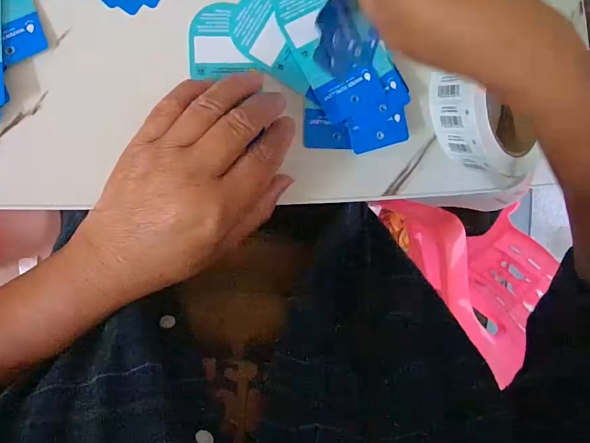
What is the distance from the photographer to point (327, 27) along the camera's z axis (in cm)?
19.9

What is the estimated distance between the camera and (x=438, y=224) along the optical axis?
626mm

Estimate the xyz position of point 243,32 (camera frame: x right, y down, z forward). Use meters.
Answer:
(-0.029, -0.119, 0.246)

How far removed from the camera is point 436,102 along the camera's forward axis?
308mm

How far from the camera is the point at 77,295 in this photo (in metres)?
0.218

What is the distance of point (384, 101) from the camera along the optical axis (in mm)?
283

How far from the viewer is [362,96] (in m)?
0.277

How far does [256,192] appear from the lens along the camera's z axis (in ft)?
0.749

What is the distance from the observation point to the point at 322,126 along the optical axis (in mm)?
276

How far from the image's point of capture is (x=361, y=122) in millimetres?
282
